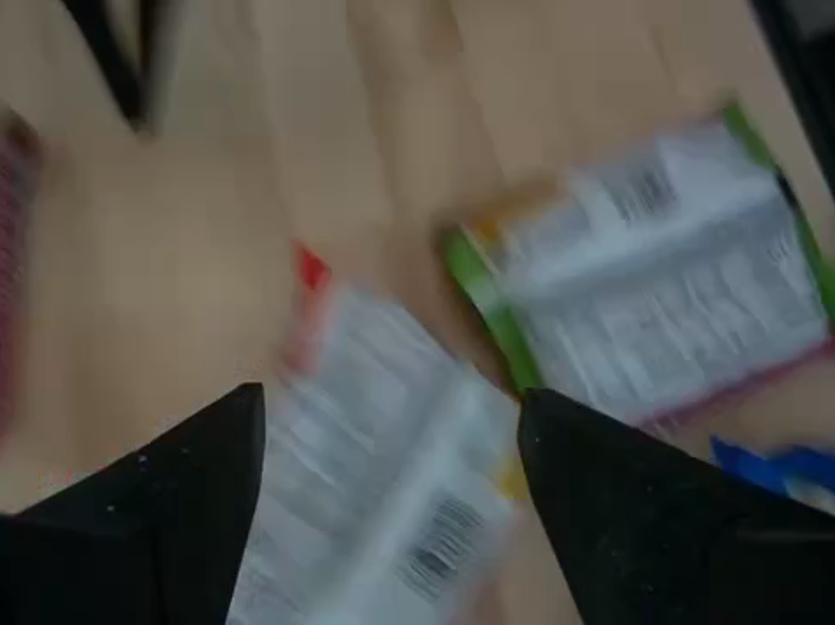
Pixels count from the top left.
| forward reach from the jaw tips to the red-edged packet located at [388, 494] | 8cm |
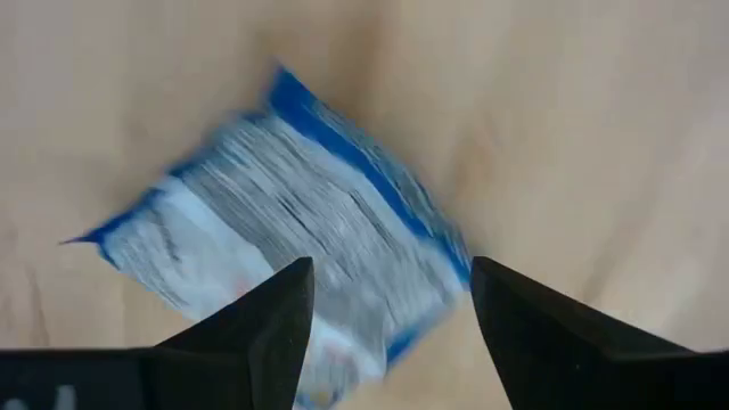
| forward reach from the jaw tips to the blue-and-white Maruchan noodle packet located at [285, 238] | 4cm |
